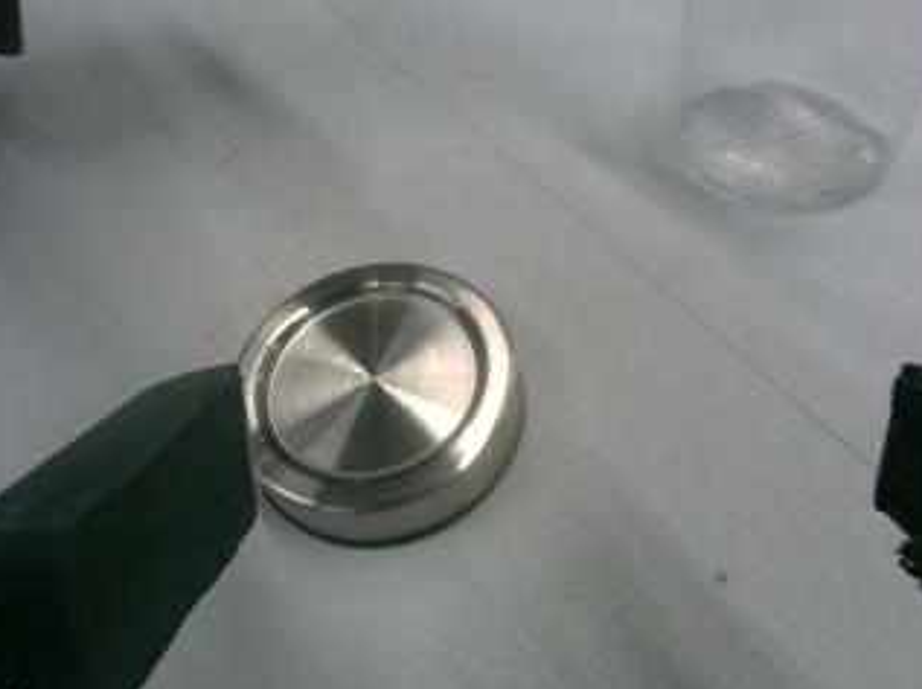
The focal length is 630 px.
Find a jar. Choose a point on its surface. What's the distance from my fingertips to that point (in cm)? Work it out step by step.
Where the fingertips would meet: at (555, 385), depth ≈ 11.2 cm
Jar: at (778, 138), depth ≈ 22.1 cm
Ahead = object depth − fingertip depth = 22.1 − 11.2 = 10.9 cm
Right of the fingertips ≈ 8.7 cm
Down from the fingertips ≈ -8.0 cm
Total distance = √(ahead² + right² + down²) = √(10.9² + 8.7² + (-8.0)²) = 16.1 cm
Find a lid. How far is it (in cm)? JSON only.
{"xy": [376, 399], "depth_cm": 15.2}
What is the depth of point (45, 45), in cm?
28.8
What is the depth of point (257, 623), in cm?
14.2
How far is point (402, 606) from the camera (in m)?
0.142
